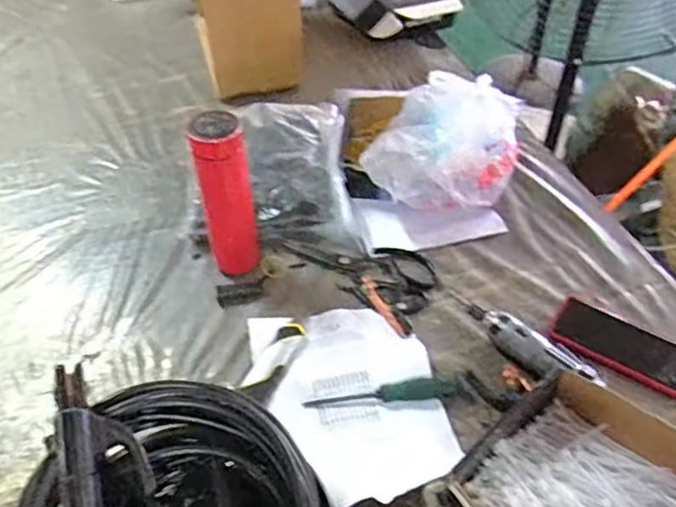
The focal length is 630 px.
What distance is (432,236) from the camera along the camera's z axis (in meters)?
0.94

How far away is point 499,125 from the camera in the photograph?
0.88 meters

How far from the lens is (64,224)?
94.0 cm

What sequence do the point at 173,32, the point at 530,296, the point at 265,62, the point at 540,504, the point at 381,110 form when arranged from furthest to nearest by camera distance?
the point at 173,32
the point at 265,62
the point at 381,110
the point at 530,296
the point at 540,504

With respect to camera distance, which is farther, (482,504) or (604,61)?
(604,61)

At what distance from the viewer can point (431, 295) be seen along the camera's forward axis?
839mm

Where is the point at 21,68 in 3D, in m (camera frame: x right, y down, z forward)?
(-0.642, -0.375, 1.256)

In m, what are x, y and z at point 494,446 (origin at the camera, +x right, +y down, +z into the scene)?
(0.153, 0.190, 0.615)

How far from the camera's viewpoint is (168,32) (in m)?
1.37

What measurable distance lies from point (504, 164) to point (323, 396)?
0.42 m

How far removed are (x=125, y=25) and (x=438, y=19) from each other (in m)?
0.69

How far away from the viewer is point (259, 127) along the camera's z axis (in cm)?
98.1

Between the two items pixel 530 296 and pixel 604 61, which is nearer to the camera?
pixel 530 296

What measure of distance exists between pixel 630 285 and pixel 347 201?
411 millimetres

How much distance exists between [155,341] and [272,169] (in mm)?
306

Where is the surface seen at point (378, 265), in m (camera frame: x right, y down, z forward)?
(0.056, 0.018, 0.878)

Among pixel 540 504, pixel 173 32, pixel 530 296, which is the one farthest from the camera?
pixel 173 32

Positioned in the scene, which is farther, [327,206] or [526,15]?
[526,15]

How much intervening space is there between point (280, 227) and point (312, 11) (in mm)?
675

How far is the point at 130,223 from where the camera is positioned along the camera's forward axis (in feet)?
3.09

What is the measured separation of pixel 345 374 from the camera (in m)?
0.75

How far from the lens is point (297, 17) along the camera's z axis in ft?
3.52

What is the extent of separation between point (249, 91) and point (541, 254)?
1.985 feet
